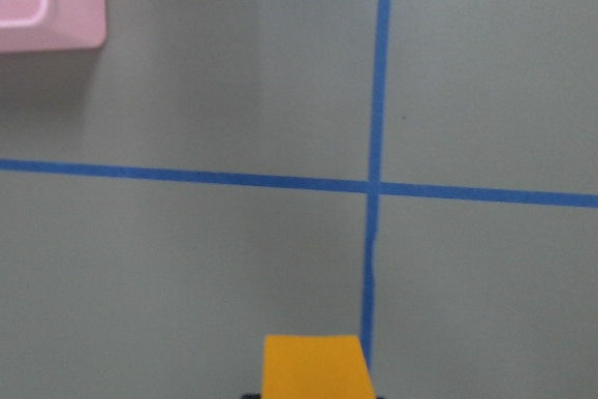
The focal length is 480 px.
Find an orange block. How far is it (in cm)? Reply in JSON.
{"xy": [316, 374], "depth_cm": 14.0}
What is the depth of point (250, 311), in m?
0.398
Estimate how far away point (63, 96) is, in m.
0.414
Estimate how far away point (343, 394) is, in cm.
13.2
